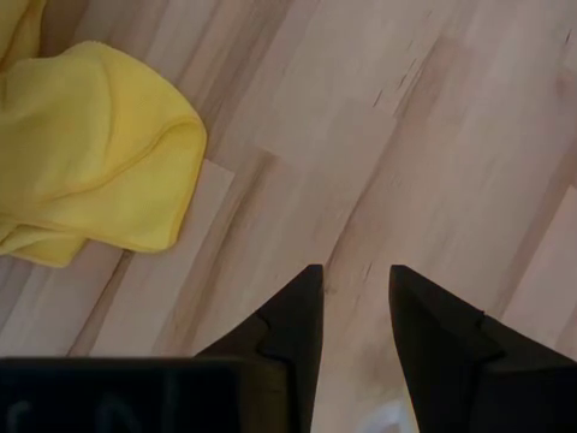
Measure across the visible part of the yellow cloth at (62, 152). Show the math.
Actual span ≈ 16.3 cm
Edges: (26, 258), (101, 44)
Span in the image = √((101 - 26)² + (258 - 44)²) = 227 px
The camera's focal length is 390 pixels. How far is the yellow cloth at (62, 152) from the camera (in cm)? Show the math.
Distance from the camera = focal length × actual span / span in the image = 390 × 16.3 / 227 = 28.0 cm
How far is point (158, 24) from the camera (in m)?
0.29
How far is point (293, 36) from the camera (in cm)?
29.1
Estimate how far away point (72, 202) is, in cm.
28.2
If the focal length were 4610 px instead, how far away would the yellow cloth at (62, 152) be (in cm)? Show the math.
Distance from the camera = focal length × actual span / span in the image = 4610 × 16.3 / 227 = 331.0 cm
